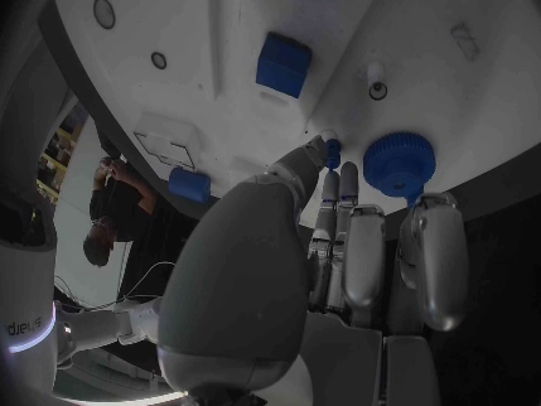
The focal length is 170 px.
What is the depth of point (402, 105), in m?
0.09
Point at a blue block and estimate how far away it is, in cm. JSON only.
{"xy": [283, 64], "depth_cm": 6.3}
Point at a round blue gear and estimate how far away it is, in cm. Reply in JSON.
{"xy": [399, 165], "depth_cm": 11.0}
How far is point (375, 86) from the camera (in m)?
0.07
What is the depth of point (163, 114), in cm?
13.3
